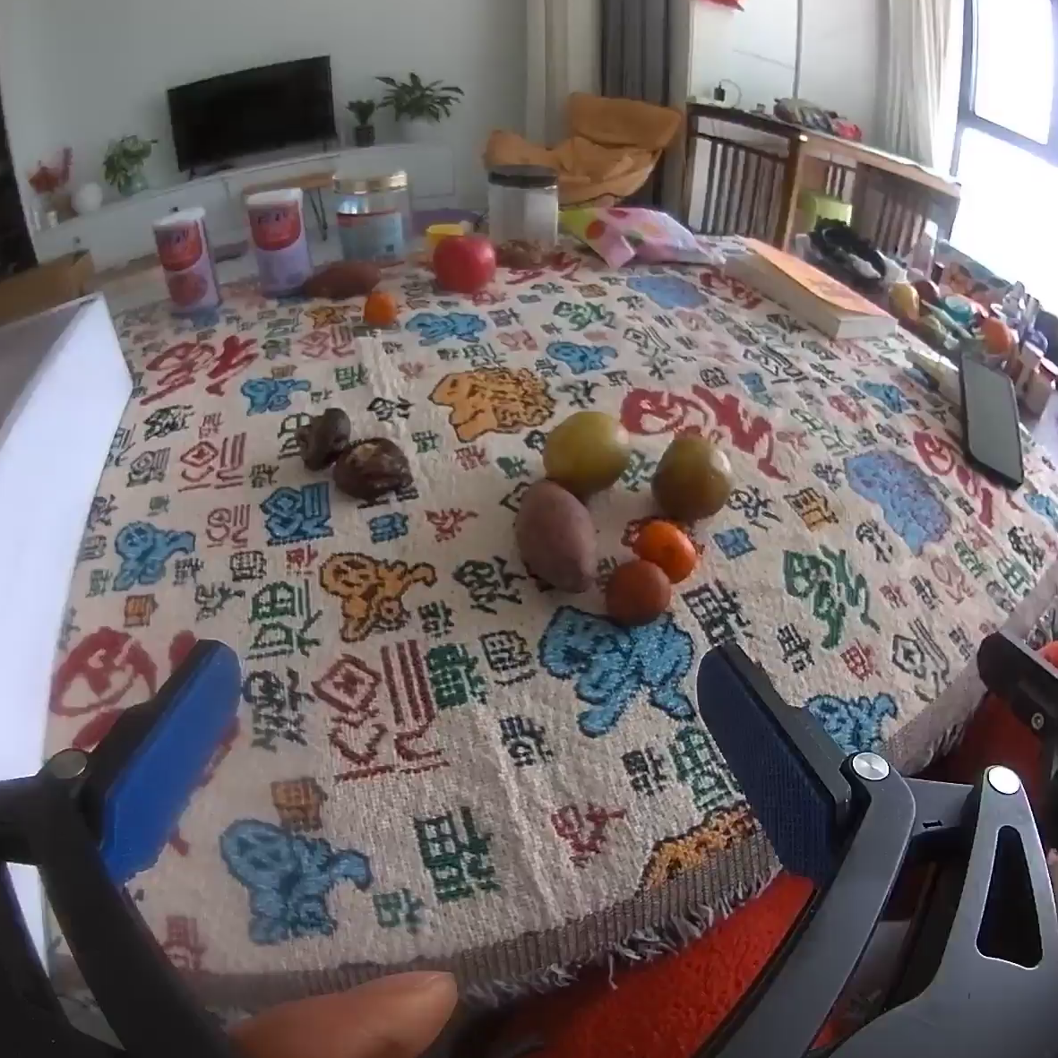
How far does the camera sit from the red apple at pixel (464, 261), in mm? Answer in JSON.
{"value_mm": 537}

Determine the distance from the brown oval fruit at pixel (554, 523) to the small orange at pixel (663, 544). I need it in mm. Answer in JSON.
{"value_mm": 56}

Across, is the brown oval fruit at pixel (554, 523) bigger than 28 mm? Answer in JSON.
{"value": true}

